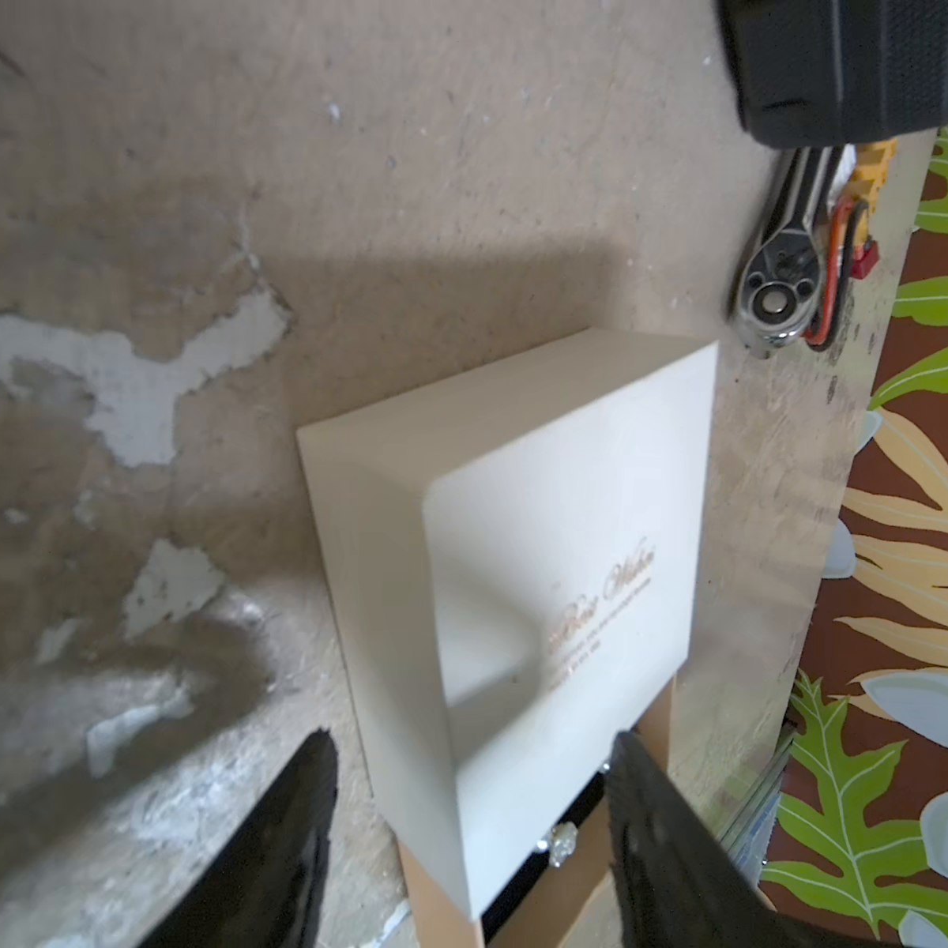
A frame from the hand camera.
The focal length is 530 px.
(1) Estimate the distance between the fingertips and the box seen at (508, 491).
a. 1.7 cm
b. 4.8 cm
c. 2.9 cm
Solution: b. 4.8 cm
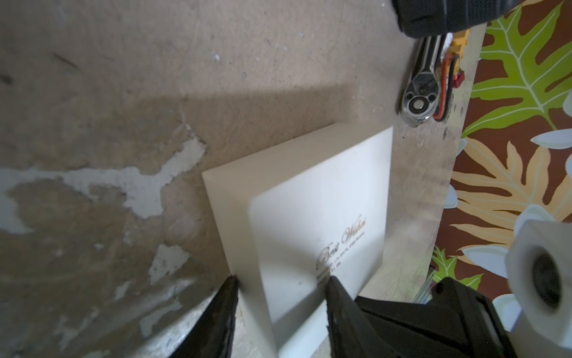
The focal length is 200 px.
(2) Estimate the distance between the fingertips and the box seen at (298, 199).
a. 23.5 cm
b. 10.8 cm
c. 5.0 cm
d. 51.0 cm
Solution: c. 5.0 cm
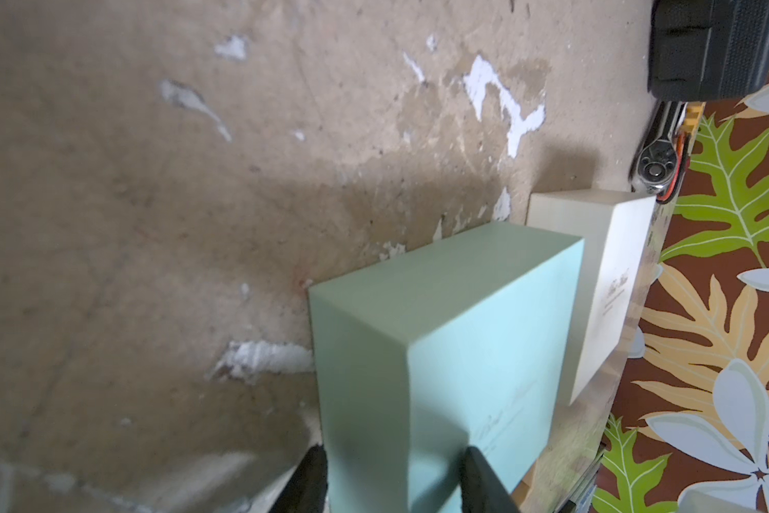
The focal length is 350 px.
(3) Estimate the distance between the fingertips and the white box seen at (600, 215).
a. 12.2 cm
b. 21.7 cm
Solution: a. 12.2 cm
